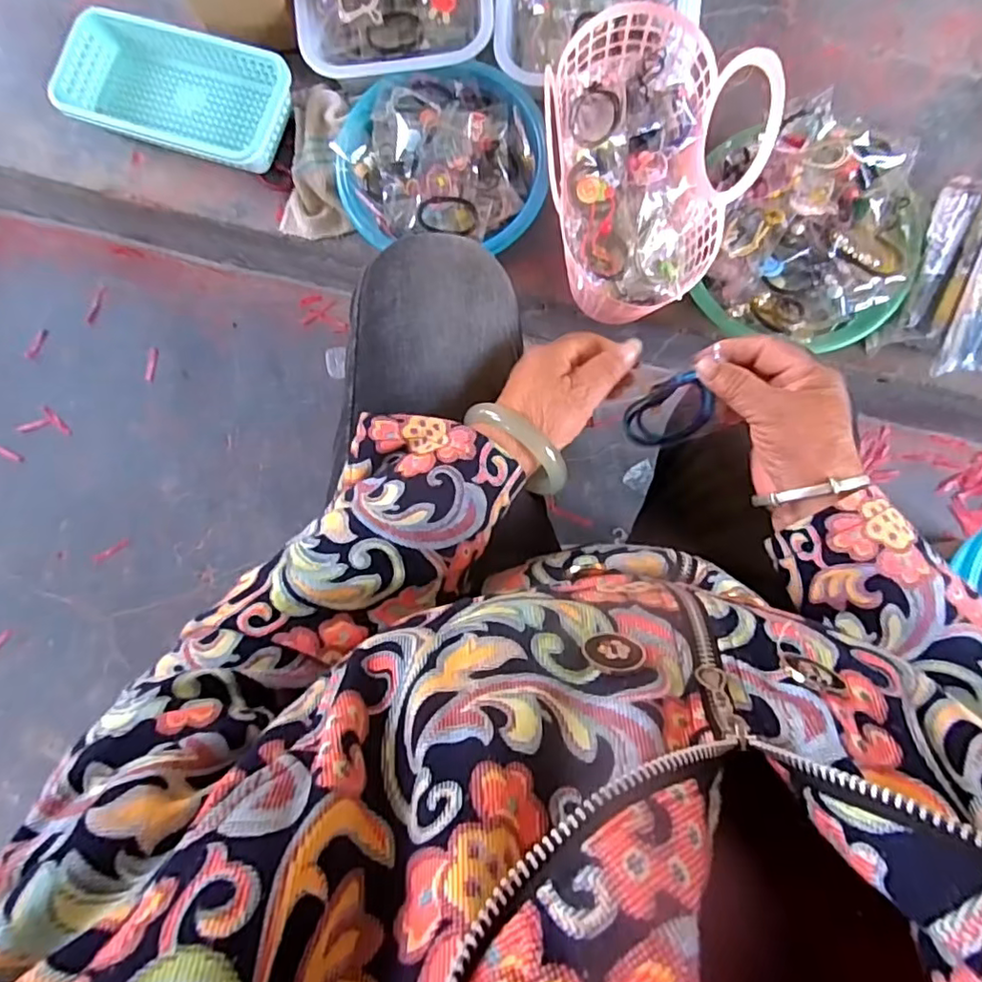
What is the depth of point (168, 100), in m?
0.665
